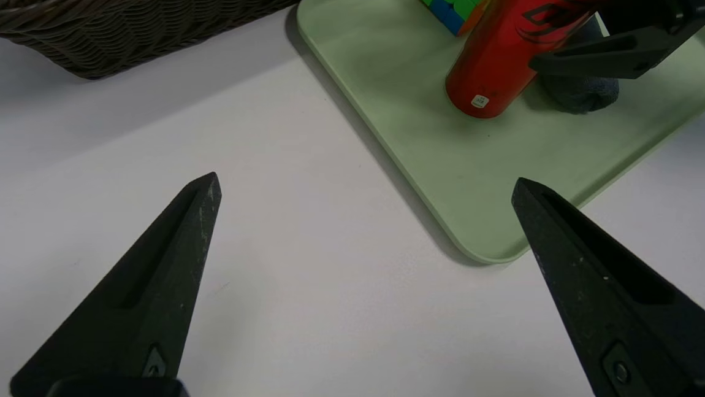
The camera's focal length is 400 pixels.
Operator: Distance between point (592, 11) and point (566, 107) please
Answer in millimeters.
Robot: 127 millimeters.
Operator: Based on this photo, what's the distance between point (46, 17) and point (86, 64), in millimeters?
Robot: 74 millimeters.
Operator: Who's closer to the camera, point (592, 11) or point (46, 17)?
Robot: Point (46, 17).
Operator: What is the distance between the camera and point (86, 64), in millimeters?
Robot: 257 millimeters.
